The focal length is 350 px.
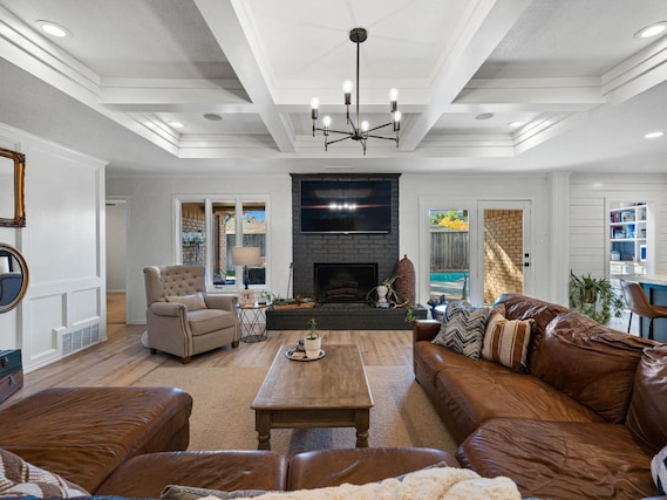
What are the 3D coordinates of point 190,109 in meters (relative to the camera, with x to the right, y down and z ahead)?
(-1.24, -1.22, 3.02)

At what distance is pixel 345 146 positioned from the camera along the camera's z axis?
14.8ft

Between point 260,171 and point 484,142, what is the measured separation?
324 cm

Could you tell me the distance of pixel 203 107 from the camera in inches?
117

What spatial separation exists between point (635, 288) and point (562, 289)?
6.83 ft

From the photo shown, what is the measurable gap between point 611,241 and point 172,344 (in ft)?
22.8

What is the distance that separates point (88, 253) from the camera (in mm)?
4440

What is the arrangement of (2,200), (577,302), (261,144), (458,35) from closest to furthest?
(458,35) < (2,200) < (261,144) < (577,302)

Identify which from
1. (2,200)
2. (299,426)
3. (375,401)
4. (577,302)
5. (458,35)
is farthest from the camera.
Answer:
(577,302)

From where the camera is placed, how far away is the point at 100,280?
4.62 meters

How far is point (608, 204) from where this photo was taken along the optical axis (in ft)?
18.0

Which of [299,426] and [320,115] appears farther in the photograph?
[320,115]

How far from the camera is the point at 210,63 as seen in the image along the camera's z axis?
2641 millimetres

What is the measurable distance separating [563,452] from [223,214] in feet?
17.5

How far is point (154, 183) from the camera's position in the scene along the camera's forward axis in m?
5.54

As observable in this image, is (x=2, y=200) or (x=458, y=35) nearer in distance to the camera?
(x=458, y=35)

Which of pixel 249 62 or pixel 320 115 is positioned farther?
pixel 320 115

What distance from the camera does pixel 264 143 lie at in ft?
14.8

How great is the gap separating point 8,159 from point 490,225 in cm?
613

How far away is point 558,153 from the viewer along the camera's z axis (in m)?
4.31

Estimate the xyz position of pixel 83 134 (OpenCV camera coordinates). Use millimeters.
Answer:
(-2483, -1155, 3488)

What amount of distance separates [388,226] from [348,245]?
710mm

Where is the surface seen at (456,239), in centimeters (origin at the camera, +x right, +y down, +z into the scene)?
(203, -17, 566)
